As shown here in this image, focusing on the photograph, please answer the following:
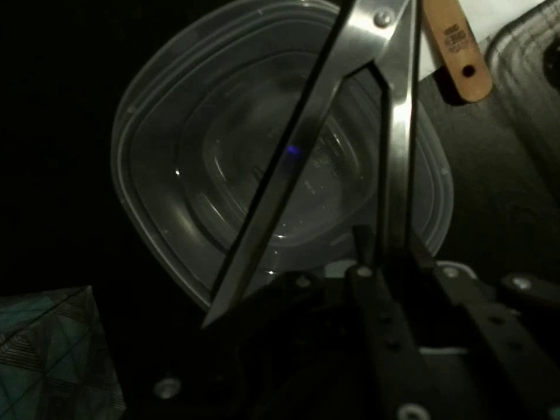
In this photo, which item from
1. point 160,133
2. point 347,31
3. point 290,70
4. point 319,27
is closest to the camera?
point 347,31

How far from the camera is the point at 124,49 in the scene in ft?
0.964

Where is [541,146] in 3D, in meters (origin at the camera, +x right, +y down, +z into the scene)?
(0.181, -0.044, 0.287)

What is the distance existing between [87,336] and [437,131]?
302 millimetres

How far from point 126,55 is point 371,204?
0.643 feet

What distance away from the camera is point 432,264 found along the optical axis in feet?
0.436

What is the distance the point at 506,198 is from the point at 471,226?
0.100 ft

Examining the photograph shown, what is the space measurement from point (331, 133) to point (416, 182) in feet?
0.291

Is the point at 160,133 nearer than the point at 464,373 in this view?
No

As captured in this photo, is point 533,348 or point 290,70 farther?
point 290,70

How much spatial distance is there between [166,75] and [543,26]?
0.237 meters

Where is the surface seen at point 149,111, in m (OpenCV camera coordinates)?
(-0.068, -0.051, 0.228)

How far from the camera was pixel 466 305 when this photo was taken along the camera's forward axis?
0.101 metres

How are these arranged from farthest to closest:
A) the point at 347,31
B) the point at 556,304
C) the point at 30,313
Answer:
the point at 30,313 → the point at 347,31 → the point at 556,304

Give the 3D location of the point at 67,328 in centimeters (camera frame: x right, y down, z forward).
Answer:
(-15.3, 8.6, 31.7)

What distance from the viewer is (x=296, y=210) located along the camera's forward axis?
315 mm

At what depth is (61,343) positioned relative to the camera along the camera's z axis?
1.015 feet

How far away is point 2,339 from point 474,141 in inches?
13.03

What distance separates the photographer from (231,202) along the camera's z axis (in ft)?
1.033

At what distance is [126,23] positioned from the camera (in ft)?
0.950

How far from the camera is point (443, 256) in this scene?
311 millimetres

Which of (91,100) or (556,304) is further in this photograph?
(91,100)

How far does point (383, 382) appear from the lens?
7.4cm
